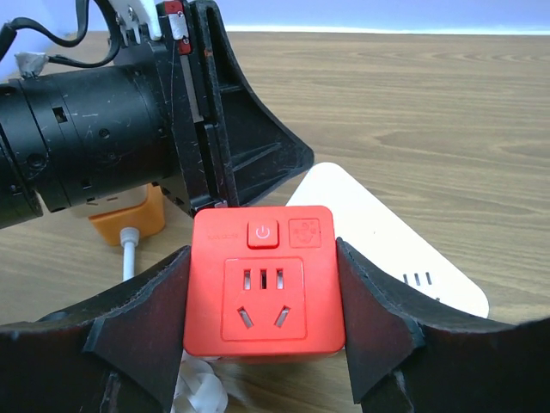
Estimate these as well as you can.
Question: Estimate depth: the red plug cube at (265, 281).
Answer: 0.131 m

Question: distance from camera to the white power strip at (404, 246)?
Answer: 0.185 m

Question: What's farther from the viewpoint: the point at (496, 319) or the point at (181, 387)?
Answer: the point at (496, 319)

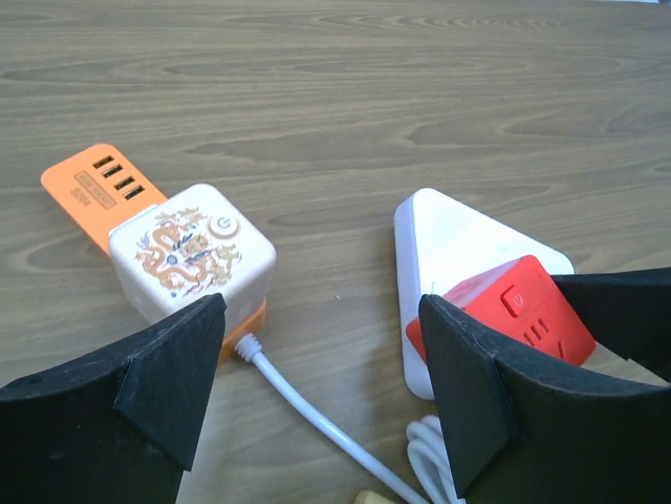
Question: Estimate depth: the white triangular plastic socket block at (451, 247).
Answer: 0.268 m

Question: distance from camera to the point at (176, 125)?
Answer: 0.324 m

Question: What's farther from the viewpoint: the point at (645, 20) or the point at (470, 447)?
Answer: the point at (645, 20)

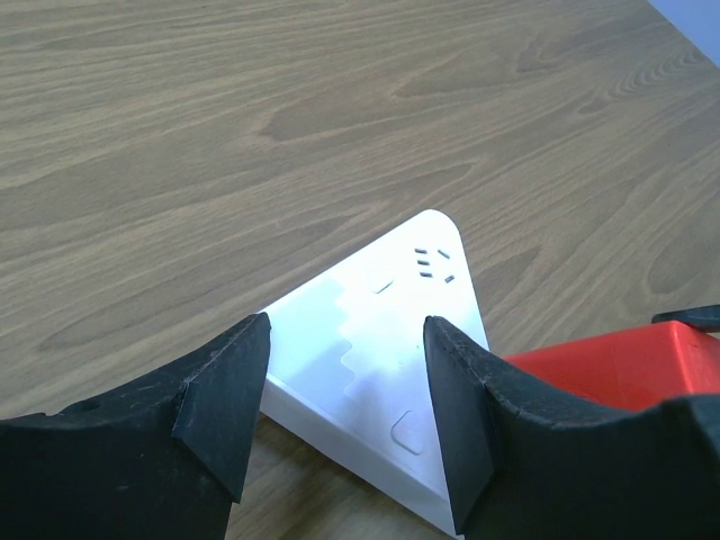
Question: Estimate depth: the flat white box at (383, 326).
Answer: 0.177 m

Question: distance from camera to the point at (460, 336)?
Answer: 0.120 m

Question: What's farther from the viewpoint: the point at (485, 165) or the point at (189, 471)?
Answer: the point at (485, 165)

